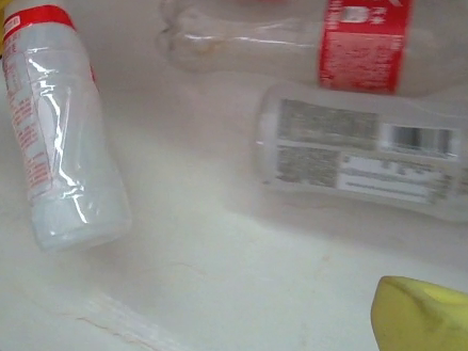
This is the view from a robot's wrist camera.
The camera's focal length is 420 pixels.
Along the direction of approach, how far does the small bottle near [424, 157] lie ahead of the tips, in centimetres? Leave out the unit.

11.8

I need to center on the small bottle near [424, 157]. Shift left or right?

right

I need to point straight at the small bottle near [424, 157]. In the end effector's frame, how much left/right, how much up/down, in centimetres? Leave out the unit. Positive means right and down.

(12.5, 2.7)

